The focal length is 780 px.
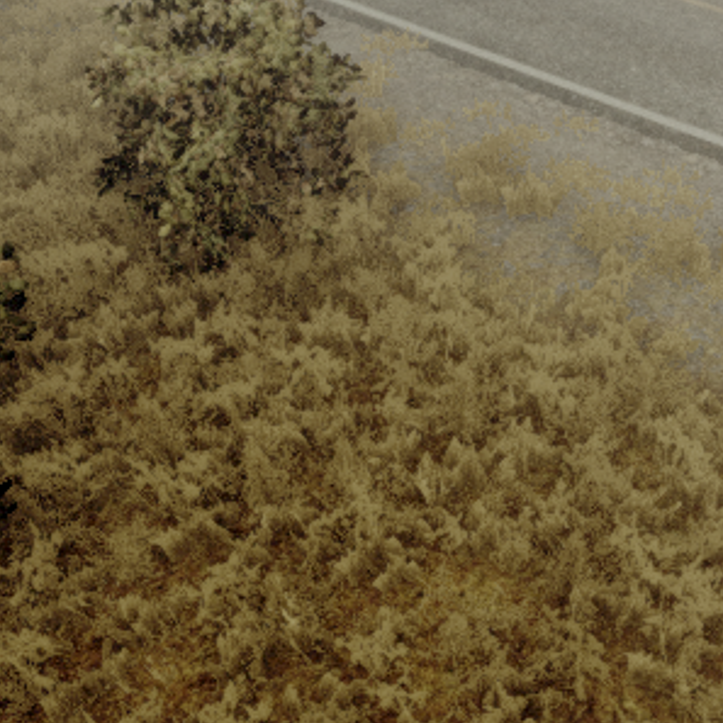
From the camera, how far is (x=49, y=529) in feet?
19.4

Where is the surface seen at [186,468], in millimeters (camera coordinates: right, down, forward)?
(-1203, 804, 5934)

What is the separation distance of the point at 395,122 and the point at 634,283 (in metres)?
3.92

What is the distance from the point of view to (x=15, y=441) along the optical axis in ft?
21.9

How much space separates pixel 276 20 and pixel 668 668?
622 centimetres

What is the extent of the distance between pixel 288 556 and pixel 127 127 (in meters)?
5.15

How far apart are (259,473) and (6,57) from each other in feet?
27.8

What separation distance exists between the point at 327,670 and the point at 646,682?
2133 millimetres

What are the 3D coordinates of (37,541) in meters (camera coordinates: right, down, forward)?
(-2.04, 1.21, 5.52)

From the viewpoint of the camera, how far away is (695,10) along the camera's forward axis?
11996 millimetres

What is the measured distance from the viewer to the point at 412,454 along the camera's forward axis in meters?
6.29

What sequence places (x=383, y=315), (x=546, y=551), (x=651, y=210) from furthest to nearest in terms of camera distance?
(x=651, y=210) > (x=383, y=315) > (x=546, y=551)

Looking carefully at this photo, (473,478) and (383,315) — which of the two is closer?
(473,478)

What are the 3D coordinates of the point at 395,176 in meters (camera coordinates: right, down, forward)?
(0.43, -1.92, 8.65)

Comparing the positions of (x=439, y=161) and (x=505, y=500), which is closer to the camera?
(x=505, y=500)

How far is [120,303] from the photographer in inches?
295

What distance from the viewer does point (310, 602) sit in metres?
4.92

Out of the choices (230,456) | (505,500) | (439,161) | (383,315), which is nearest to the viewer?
(505,500)

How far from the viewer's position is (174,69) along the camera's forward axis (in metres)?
7.37

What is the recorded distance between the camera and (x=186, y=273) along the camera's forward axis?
8265 mm

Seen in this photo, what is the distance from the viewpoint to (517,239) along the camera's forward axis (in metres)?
8.31

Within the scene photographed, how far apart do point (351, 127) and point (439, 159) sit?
42.2 inches

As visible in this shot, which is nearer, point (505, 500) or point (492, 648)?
point (492, 648)
